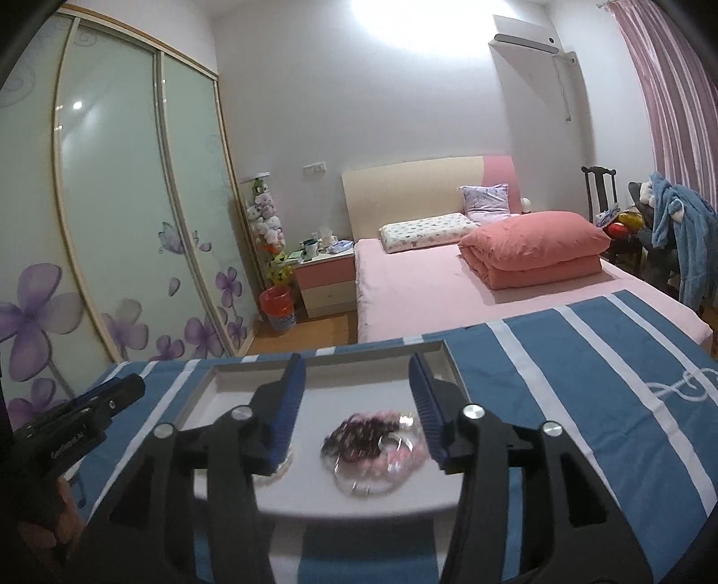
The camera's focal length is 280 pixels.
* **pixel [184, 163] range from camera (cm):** 133.4
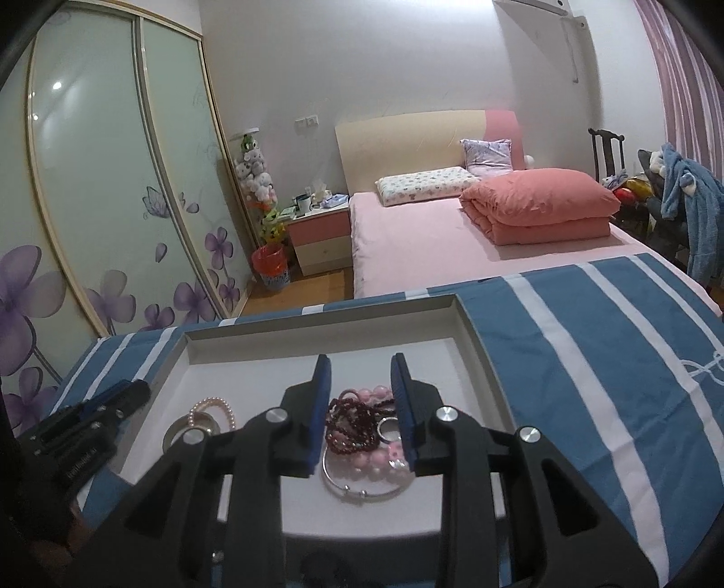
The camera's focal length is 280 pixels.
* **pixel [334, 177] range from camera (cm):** 201.8
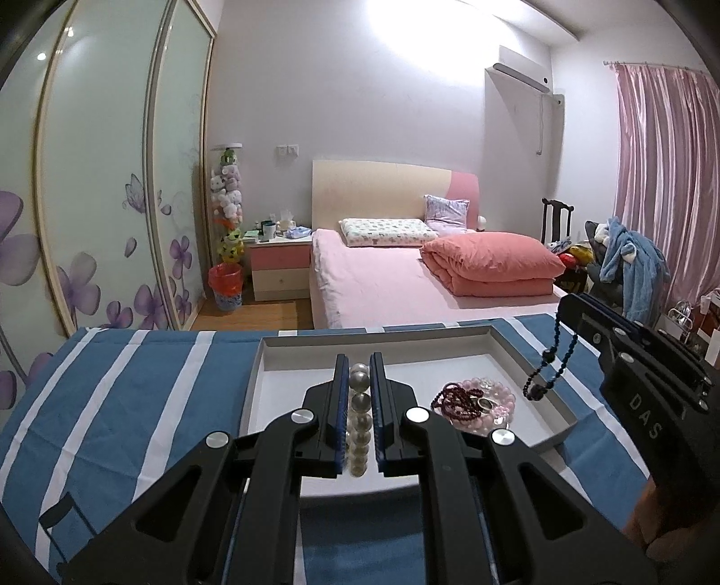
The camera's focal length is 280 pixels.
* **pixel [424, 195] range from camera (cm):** 219.7
